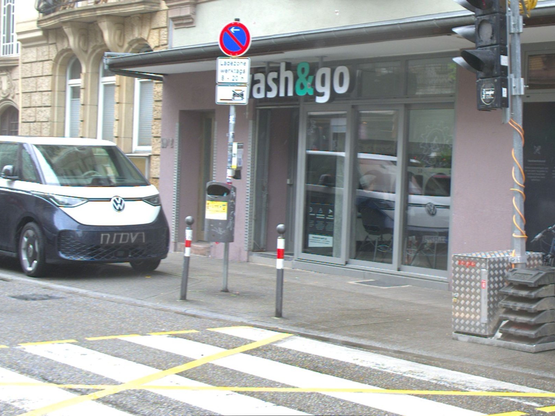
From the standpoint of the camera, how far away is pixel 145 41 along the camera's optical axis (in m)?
21.4

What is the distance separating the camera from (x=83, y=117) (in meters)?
24.2

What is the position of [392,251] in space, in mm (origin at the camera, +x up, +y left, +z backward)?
(-684, -1829, -18881)

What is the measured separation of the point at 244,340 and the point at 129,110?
464 inches

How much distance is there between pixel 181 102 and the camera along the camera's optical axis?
20048mm

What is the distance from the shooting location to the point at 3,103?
26.9 metres

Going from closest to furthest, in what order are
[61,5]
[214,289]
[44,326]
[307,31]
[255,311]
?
1. [44,326]
2. [255,311]
3. [214,289]
4. [307,31]
5. [61,5]

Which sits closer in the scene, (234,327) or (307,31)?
(234,327)

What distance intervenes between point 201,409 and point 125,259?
8.35m

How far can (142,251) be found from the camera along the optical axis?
52.8 feet

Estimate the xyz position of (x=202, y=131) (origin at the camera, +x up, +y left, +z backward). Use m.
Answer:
(1.29, 1.27, -20.05)

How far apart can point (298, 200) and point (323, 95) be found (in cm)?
279

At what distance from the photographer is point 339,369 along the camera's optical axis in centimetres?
937

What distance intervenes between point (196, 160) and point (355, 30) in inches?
182

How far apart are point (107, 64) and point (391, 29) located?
10.4m

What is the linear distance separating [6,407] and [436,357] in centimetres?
396

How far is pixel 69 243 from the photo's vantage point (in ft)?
51.0

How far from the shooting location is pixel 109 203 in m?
15.8

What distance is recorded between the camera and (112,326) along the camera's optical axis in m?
11.4

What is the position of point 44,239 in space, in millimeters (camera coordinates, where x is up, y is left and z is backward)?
(-415, 3067, -15605)

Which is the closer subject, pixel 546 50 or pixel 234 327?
pixel 234 327

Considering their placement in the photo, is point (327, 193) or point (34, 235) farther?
point (327, 193)

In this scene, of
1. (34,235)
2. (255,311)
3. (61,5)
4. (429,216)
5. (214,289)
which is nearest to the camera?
(255,311)
